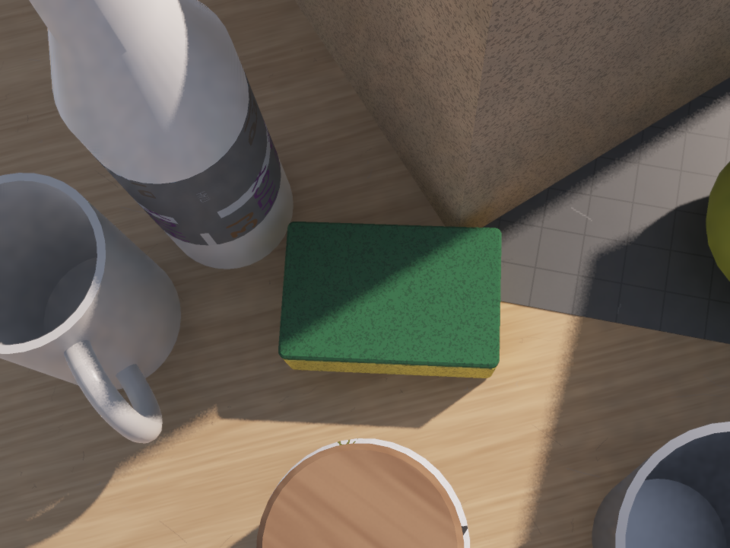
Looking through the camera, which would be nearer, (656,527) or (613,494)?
(613,494)

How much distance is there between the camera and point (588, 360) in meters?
0.40

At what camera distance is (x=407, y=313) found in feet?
1.21

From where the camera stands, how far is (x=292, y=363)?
15.05 inches

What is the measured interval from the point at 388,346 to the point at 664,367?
0.409 ft

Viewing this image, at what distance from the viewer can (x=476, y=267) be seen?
0.37m

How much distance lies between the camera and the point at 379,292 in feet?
1.22

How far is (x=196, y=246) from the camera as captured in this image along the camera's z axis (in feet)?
1.25

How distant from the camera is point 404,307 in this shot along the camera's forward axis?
37.0 cm

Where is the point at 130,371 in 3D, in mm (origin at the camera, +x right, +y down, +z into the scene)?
(-98, 41, 378)

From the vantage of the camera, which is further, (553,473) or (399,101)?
(553,473)

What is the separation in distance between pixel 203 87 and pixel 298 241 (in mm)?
115

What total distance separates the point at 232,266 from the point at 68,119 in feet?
0.46

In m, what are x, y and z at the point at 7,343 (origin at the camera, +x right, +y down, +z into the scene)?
(-0.141, 0.027, 0.357)

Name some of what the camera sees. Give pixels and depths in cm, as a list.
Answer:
- mug (109, 314): 32.8 cm

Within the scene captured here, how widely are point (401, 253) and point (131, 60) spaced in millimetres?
156

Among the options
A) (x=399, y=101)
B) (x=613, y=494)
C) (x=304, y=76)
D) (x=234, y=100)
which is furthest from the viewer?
(x=304, y=76)

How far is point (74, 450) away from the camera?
40.1cm
